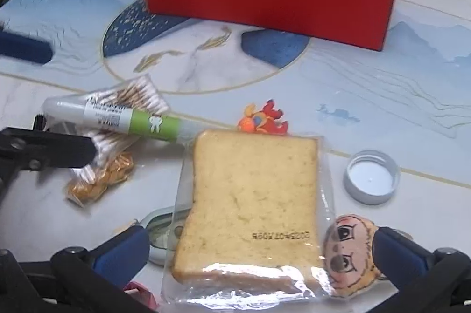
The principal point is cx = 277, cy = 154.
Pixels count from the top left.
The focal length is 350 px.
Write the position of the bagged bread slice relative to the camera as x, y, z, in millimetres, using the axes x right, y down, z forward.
(-7, 45, 181)

